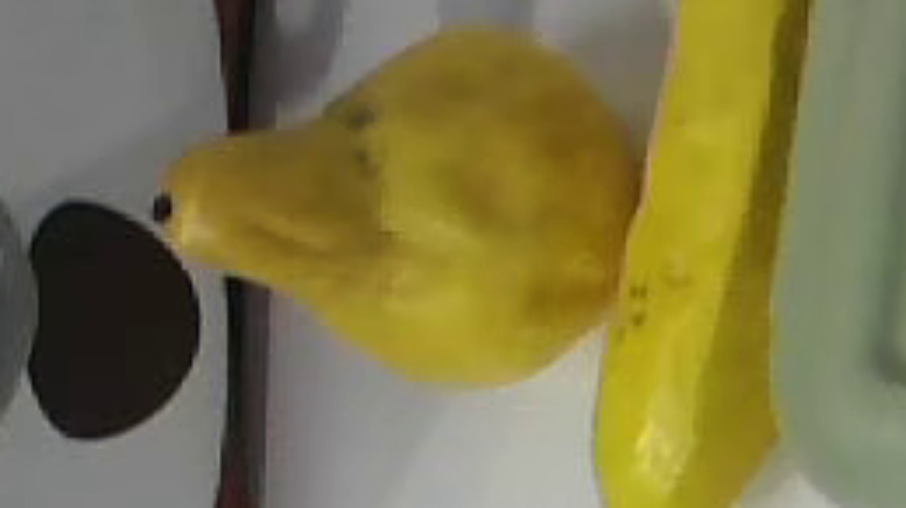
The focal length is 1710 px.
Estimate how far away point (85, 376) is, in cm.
39.9
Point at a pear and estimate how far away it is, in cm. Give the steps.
Pixel: (425, 197)
Opposite edges: (353, 88), (490, 383)
Span in pixels = √((490 − 353)² + (383 − 88)²) = 325 px
Real span ≈ 6.2 cm
Depth = focal length × real span ÷ span in pixels = 1710 × 6.2 ÷ 325 = 32.6 cm
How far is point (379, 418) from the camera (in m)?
0.410
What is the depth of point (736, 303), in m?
0.303
